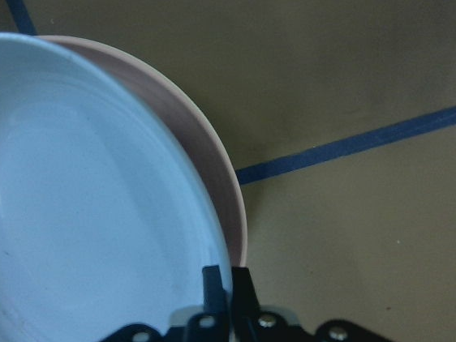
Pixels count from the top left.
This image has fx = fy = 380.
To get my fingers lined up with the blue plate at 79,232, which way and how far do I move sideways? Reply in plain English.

The left-right offset of the blue plate at 79,232 with respect to the end effector is 8.1 cm to the left.

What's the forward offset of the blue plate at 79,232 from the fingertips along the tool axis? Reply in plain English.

In the gripper's forward direction, the gap from the tips to the blue plate at 79,232 measures 5.9 cm.

